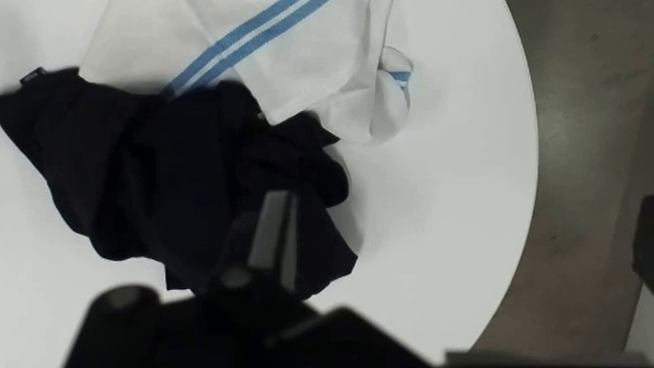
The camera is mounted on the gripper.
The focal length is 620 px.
- the black cloth at (166, 179) depth estimate: 53.8 cm
- the spot at pixel (612, 293) depth estimate: 149.4 cm
- the spot at pixel (628, 52) depth estimate: 117.9 cm
- the spot at pixel (62, 297) depth estimate: 71.4 cm
